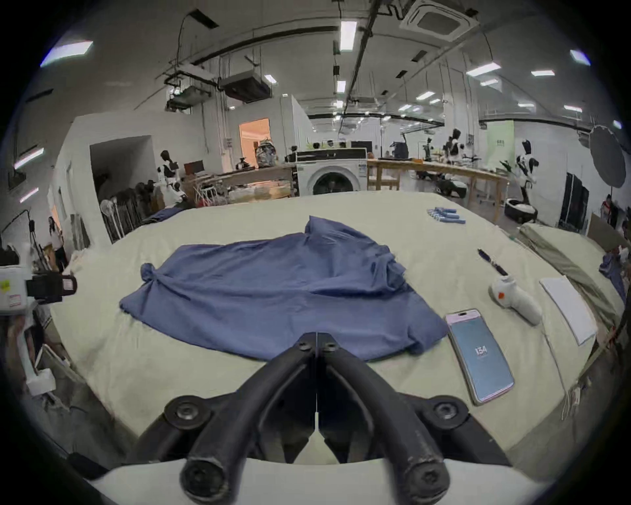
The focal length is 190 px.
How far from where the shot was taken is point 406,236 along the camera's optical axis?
498 mm

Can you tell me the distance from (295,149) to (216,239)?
2.647 meters

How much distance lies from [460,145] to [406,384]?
457.5cm

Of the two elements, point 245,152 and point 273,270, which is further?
point 245,152

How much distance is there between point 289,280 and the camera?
0.370 metres

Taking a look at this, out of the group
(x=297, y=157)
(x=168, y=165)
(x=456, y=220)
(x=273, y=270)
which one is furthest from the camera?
(x=168, y=165)

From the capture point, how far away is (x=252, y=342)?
0.790 feet

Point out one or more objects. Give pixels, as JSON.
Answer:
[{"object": "pen", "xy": [489, 259]}, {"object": "white sheet", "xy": [568, 312]}, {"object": "phone", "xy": [477, 355]}]

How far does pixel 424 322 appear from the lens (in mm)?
228

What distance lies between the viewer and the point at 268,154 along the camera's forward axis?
164.2 cm

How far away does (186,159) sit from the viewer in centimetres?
439.3

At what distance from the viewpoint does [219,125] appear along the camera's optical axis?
4.763 meters

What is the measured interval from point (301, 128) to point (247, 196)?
5.905 m

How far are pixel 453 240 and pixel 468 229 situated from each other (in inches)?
5.79

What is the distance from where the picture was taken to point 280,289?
1.128 feet

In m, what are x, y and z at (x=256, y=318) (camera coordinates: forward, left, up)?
(0.284, 0.096, -0.108)

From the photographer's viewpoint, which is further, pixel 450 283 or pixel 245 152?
pixel 245 152

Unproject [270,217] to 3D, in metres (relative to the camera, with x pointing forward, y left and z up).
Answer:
(0.762, 0.188, 0.149)
